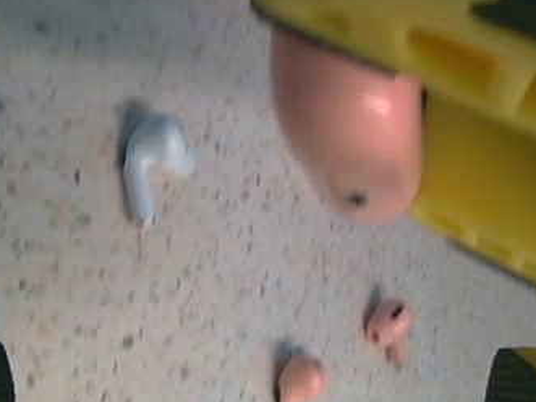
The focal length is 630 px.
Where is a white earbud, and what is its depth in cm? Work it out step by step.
Position in the image: (154, 143)
Endpoints: (128, 196), (181, 127)
Apparent size = √((181 − 128)² + (196 − 127)²) = 87 px
Actual size ≈ 2.5 cm
Distance from the camera = focal length × actual size / apparent size = 630 × 2.5 / 87 = 18.1 cm
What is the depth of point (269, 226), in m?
0.235
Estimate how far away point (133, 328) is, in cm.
17.9
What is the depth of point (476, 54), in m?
0.072
